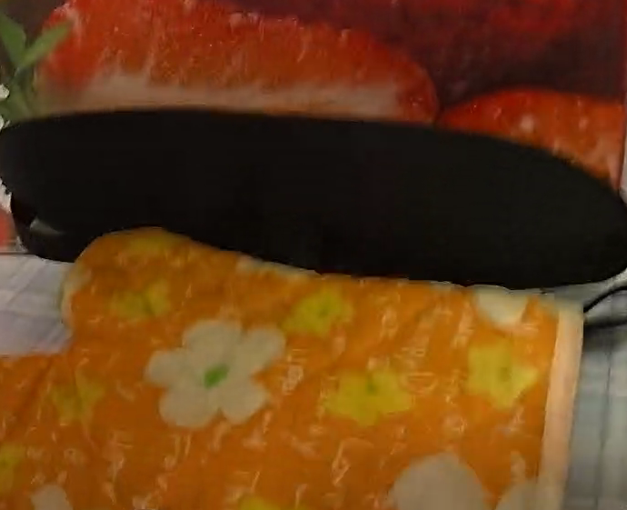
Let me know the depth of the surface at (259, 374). It's 6.8 inches away.
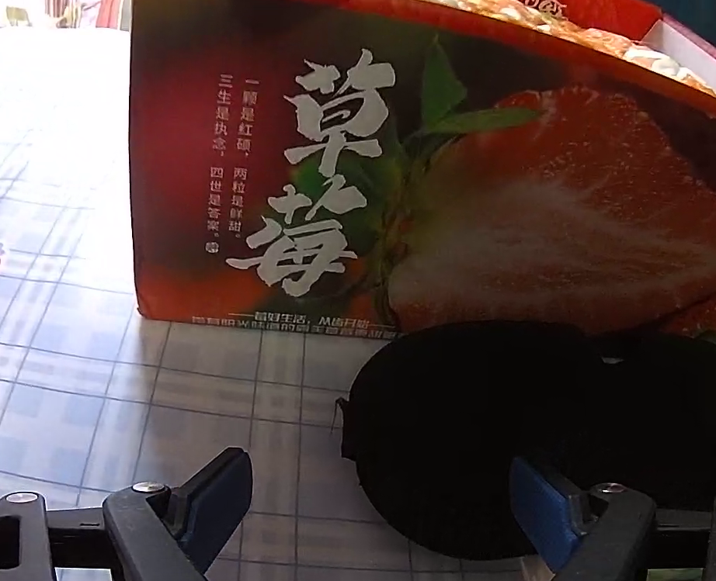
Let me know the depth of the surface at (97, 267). It's 8.9 inches away.
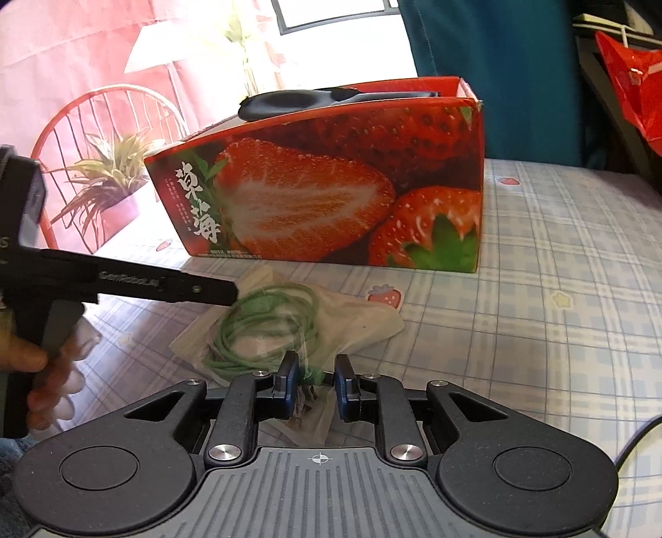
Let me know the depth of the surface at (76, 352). It's 6.3 inches away.
